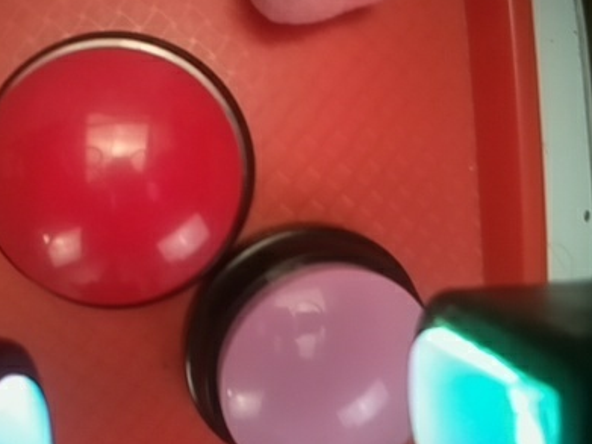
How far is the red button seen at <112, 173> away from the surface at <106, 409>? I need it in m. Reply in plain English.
Approximately 0.093 m.
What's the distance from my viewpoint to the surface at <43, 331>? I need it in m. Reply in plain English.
Around 0.163 m.
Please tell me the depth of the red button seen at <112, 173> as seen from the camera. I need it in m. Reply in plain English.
Roughly 0.129 m.
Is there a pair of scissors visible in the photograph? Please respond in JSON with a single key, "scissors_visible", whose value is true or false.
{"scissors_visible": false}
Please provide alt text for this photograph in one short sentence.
Glossy domed objects with dark rims rest on a textured tray, with parts of a gripper visible at the lower edges.
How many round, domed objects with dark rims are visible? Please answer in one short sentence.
There are two round, domed objects with dark rims.
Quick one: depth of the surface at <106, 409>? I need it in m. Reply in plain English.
I'd estimate 0.173 m.
